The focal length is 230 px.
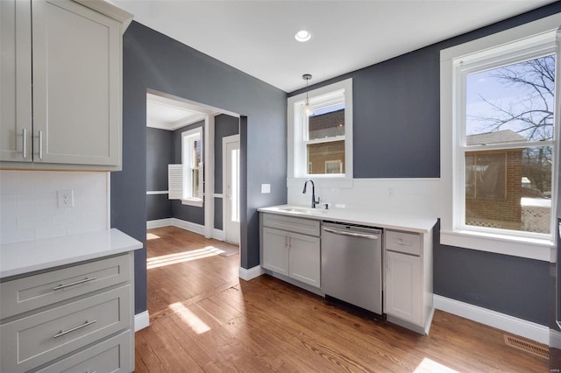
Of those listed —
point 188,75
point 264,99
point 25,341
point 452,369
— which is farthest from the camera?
point 264,99

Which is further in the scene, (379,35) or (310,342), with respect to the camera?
(379,35)

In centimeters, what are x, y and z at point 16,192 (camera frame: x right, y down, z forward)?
(-178, 4, 154)

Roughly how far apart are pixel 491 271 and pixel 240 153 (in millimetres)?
2952

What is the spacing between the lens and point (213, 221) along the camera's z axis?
5.14m

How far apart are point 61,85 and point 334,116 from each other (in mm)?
2846

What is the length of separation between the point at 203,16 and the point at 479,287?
138 inches

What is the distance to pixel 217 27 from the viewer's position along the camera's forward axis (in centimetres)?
211

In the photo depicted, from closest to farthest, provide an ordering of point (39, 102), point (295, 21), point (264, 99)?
point (39, 102)
point (295, 21)
point (264, 99)

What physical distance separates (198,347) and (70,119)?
1.87 metres

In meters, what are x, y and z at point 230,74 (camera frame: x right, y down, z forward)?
(-0.62, -1.38, 2.81)

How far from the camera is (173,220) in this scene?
6461 mm

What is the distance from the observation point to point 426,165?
2428mm

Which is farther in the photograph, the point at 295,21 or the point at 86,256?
the point at 295,21

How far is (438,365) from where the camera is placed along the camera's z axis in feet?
5.33

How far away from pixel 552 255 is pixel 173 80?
2.98 meters

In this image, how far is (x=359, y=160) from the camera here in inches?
115

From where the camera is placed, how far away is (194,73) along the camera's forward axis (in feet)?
8.03

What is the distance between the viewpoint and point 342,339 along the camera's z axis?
190 cm

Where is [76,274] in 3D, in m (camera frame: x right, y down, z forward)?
(-1.15, 0.50, 1.28)

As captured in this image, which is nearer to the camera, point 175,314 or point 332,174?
point 175,314

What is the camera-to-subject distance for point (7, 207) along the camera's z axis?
1.50 m

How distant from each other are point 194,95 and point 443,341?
324 centimetres
